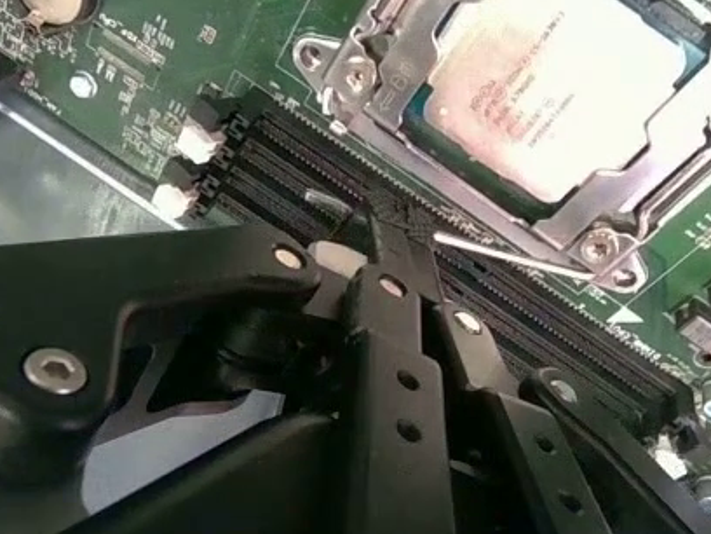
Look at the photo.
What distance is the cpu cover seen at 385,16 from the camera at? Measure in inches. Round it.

6in

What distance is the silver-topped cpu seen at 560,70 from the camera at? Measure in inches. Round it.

6in

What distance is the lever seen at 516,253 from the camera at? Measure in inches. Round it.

7in

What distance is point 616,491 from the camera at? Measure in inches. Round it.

4in

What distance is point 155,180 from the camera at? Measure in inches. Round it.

8in

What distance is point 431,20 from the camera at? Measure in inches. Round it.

6in

